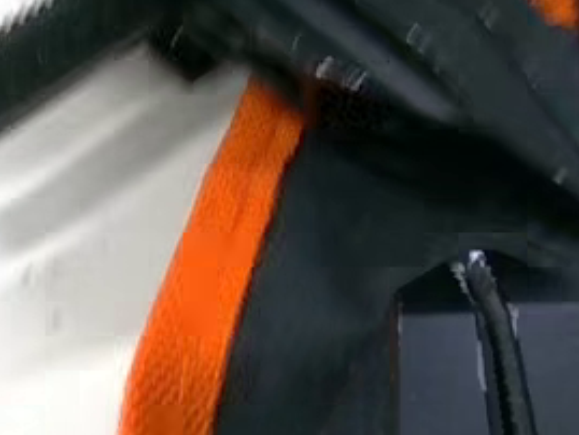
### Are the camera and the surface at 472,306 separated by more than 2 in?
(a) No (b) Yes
(b)

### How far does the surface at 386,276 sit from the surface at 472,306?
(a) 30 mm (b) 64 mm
(a)

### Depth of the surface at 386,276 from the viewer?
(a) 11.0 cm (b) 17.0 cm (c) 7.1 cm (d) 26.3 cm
(a)

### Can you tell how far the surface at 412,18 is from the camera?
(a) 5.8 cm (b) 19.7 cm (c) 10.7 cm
(c)

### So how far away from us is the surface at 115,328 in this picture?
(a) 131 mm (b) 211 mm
(a)

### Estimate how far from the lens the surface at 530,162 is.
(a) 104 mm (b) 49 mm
(a)

